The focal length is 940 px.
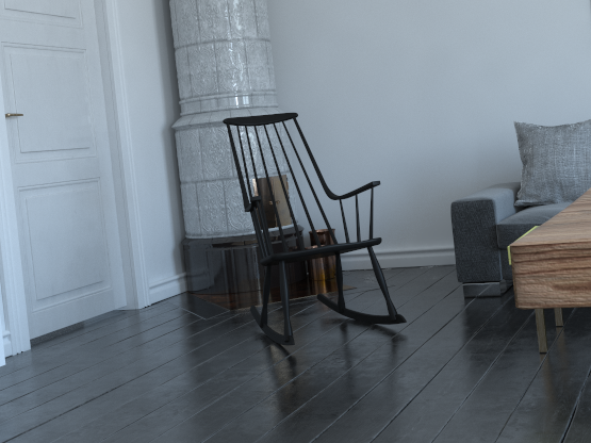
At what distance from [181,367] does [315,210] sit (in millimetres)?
2455

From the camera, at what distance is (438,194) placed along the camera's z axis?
228 inches

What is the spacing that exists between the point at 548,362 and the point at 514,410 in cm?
55

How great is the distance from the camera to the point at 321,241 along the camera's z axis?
5.92 meters

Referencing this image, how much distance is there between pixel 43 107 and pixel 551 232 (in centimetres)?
431

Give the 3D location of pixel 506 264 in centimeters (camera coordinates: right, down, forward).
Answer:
(102, 21, 450)

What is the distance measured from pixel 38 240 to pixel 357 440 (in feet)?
8.80

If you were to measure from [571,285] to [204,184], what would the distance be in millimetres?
4864

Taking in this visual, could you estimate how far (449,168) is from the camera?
5732 mm

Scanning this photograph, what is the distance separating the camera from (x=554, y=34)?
5380mm

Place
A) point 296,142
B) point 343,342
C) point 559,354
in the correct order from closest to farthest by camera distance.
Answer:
1. point 559,354
2. point 343,342
3. point 296,142

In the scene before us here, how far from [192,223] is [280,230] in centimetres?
145

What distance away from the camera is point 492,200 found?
450 centimetres

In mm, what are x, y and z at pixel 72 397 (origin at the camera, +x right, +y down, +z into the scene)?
(-809, 640, 3554)

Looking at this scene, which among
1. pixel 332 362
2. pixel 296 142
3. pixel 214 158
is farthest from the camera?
pixel 296 142

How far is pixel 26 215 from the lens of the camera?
15.7 ft

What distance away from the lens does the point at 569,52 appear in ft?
17.6

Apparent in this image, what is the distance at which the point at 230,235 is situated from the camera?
564cm

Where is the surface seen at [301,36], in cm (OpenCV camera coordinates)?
(4, -120, 603)

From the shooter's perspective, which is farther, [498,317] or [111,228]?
[111,228]

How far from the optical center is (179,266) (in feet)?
19.5

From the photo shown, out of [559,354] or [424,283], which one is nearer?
[559,354]
